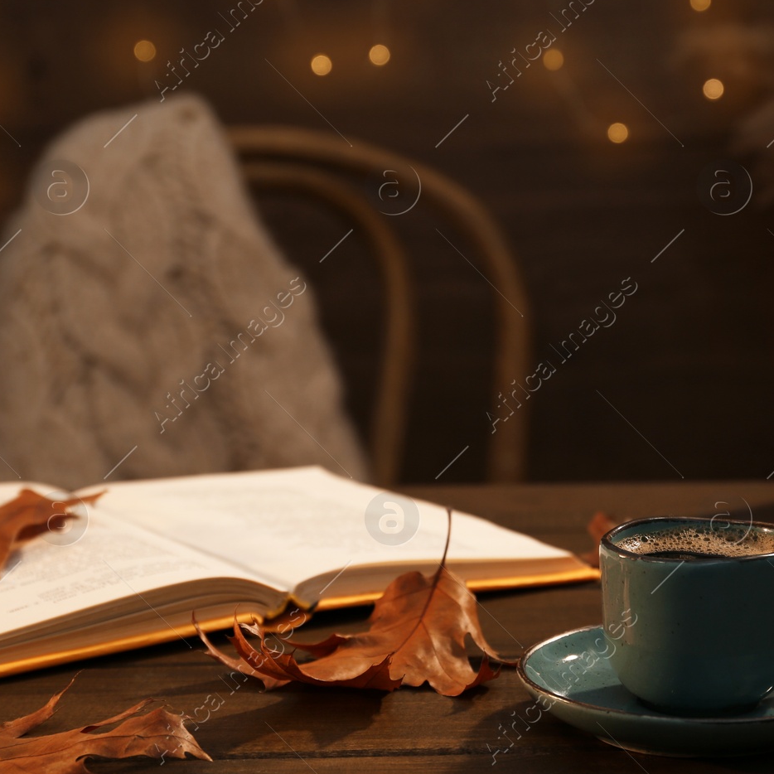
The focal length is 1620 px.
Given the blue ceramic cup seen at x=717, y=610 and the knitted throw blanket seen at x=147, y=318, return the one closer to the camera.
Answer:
The blue ceramic cup
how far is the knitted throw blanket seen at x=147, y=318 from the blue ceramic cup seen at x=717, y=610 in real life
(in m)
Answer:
~0.725 m
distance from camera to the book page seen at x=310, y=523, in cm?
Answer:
~77.2 cm
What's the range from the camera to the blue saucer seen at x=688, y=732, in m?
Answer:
~0.559 m
